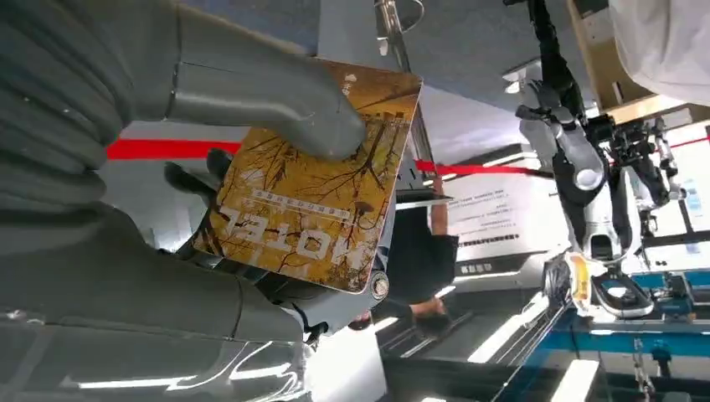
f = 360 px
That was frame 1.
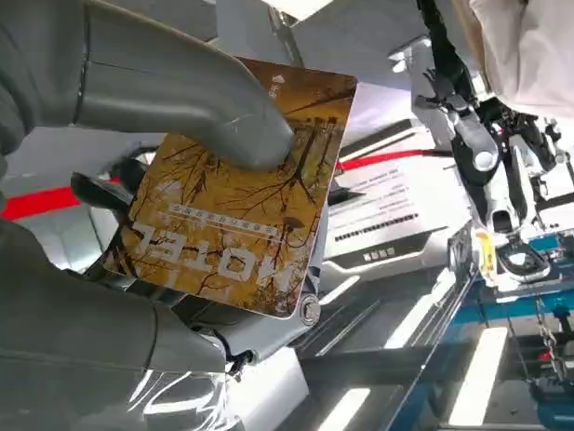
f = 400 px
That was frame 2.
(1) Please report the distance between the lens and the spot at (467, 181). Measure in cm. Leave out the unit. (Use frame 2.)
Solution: 193
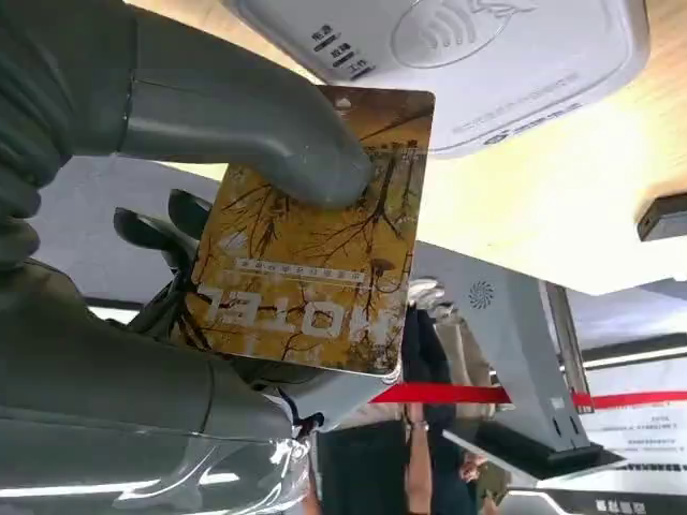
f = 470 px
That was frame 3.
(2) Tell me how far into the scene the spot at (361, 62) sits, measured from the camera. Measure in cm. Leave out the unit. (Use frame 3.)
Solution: 14
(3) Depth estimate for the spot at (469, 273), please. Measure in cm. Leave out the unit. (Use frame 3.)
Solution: 151
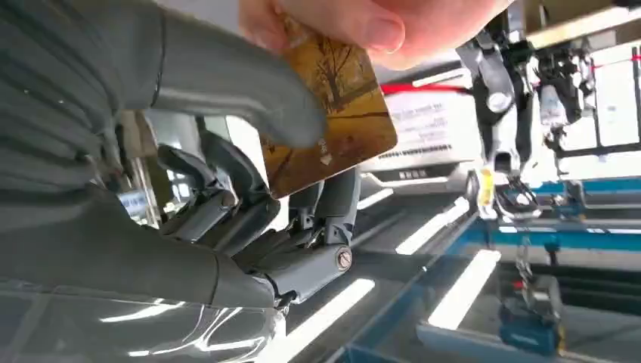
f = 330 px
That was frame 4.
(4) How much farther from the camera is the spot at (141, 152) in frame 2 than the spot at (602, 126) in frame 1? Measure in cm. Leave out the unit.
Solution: 209
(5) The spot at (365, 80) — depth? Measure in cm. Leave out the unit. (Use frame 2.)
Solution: 395
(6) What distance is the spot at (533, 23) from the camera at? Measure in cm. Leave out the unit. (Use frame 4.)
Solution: 189
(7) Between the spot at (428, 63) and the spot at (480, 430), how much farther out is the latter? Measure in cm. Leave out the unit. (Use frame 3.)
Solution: 117
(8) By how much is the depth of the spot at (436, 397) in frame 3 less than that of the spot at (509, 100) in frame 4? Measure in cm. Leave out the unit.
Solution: 22
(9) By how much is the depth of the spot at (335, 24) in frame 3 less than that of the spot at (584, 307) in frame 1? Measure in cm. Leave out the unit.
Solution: 155
